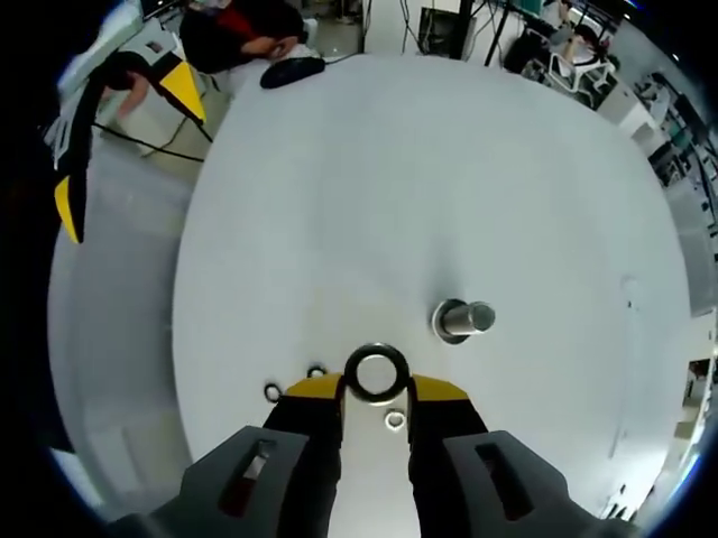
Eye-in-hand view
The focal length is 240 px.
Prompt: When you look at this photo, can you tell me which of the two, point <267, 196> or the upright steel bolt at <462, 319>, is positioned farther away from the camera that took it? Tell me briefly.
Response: Point <267, 196> is deeper.

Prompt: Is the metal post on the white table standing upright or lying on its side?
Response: The metal post is standing upright on the table.

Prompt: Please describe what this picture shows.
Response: A gripper with yellow-tipped fingers holds a ring above a white table bearing a metal post and several smaller rings, while a second gripper and people are visible in the background.

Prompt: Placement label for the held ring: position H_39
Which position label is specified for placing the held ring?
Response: Position H_39

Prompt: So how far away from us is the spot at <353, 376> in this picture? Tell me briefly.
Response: The depth is 122 millimeters.

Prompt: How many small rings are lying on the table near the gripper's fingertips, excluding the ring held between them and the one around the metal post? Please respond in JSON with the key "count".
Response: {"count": 3}

